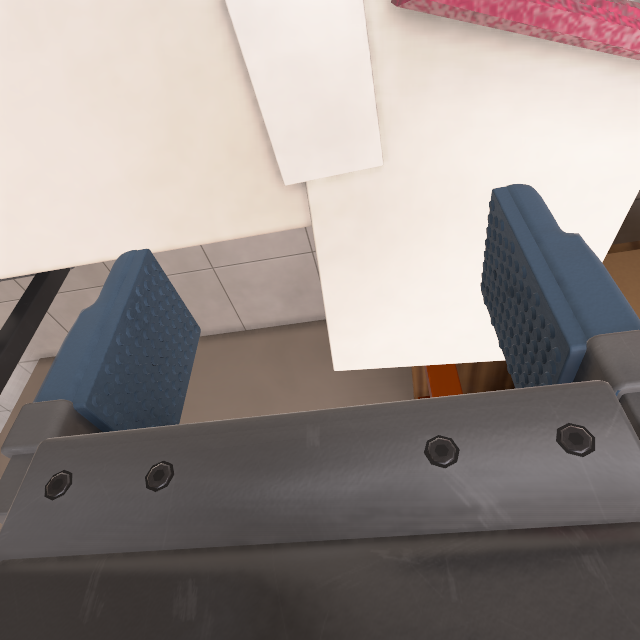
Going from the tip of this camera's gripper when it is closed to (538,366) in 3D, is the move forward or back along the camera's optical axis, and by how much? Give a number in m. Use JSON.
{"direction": "back", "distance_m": 0.040}

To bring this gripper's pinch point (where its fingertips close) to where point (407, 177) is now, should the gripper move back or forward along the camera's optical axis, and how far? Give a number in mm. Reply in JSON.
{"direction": "forward", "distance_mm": 83}

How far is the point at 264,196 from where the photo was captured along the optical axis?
225 mm

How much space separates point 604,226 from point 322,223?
15.5cm

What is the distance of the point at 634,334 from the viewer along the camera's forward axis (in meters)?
0.072

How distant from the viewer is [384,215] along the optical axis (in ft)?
0.757

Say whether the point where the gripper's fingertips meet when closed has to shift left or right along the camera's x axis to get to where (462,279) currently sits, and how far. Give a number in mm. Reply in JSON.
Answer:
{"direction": "right", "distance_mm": 87}

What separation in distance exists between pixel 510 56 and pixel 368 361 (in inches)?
8.45

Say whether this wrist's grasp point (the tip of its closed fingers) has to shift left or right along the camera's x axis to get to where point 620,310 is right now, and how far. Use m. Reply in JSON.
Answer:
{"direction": "right", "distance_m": 0.053}

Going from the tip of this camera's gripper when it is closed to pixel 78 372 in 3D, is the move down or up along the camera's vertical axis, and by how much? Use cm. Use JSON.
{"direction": "down", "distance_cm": 2.7}

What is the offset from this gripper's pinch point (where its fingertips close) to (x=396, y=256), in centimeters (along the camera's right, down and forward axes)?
(4.4, -2.2, 12.2)

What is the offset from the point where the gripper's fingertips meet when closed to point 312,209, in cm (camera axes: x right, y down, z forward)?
(-0.5, -4.3, 9.7)

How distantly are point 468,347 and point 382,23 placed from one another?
0.222 meters

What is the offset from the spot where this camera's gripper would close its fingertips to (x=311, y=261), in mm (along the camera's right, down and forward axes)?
(-25, -153, 1104)

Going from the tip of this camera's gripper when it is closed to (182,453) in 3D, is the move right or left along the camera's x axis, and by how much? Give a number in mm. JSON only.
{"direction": "left", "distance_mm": 23}

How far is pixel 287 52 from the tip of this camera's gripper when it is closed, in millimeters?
100

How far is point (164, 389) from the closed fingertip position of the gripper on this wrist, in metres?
0.057

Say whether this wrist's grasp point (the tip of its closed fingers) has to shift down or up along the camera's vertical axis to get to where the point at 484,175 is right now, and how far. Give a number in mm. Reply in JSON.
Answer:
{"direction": "up", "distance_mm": 56}

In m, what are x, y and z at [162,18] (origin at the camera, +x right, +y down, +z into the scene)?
(-0.061, -0.116, 0.166)

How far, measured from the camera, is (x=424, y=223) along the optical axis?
235mm
